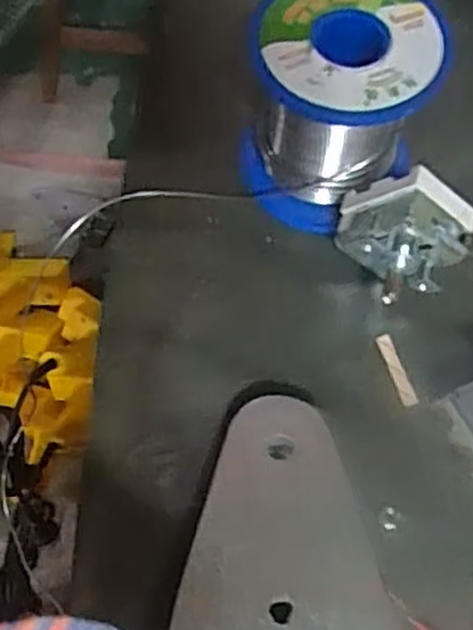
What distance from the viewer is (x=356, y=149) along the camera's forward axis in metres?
0.272

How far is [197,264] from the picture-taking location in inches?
11.29

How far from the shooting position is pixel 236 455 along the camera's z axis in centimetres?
24.4

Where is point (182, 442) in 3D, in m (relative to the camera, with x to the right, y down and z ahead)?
(-0.018, 0.044, 0.256)

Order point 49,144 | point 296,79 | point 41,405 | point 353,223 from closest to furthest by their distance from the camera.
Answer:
point 296,79 < point 353,223 < point 41,405 < point 49,144

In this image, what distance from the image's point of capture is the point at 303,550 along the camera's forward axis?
0.742 feet

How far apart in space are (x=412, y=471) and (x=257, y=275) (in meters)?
0.091

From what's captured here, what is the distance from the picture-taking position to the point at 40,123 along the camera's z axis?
51.39 inches

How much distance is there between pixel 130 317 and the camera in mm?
276

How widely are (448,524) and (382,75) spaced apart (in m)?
0.148

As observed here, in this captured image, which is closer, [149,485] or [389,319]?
[149,485]

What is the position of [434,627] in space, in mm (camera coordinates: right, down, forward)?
(62, 97, 233)

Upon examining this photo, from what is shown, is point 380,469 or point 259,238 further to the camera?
point 259,238

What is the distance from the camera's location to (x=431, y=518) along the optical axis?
0.250 meters

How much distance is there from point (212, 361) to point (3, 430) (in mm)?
647

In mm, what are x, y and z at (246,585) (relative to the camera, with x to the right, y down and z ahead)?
(3, 80, 221)

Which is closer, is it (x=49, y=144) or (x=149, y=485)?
(x=149, y=485)

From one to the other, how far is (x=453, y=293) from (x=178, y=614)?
0.153 m

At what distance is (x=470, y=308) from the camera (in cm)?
28.4

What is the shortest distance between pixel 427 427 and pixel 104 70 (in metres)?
1.208

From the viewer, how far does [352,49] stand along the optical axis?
258mm

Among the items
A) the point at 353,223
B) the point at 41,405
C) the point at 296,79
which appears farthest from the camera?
the point at 41,405

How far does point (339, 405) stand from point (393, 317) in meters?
0.041
